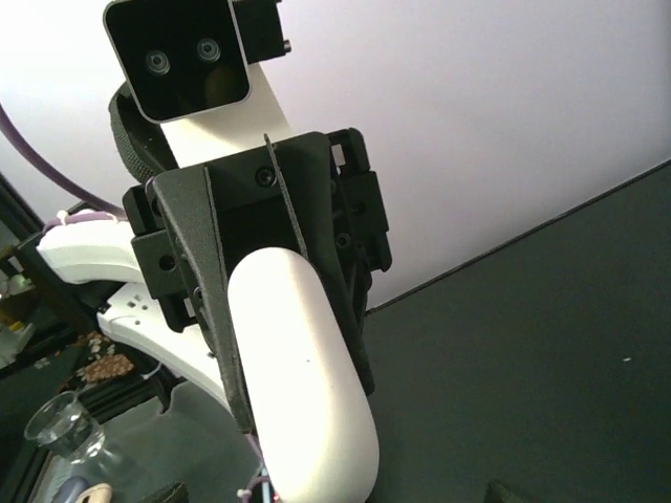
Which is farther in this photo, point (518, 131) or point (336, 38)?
point (518, 131)

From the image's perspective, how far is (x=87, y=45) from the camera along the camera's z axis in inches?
22.12

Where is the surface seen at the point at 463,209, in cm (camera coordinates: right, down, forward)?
(21.9, -7.2, 78.2)

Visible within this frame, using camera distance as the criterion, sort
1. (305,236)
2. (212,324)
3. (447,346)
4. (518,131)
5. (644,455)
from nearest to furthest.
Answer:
(212,324), (305,236), (644,455), (447,346), (518,131)

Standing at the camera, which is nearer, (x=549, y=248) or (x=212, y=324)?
(x=212, y=324)

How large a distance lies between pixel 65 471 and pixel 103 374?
0.758ft

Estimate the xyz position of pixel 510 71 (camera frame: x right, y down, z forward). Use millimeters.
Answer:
(265, -273, 694)

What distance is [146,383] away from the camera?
0.849 meters

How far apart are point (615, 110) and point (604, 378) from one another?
49.4cm

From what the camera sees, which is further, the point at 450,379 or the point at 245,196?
the point at 450,379

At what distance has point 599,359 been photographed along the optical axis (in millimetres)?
504

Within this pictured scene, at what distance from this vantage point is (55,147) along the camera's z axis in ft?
1.992

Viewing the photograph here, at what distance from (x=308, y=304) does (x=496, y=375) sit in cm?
50.0

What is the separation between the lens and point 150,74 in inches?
6.18

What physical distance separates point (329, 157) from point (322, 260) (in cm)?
4.1

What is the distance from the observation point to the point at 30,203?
63.4 cm

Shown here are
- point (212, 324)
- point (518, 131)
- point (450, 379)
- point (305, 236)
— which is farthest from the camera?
point (518, 131)

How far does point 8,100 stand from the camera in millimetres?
572

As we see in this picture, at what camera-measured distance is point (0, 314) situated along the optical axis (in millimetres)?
1224

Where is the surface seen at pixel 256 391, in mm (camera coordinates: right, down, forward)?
(-17, 30, 96)

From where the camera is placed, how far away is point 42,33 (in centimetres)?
54.7

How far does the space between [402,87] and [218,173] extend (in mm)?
566

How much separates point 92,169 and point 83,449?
46.2 centimetres
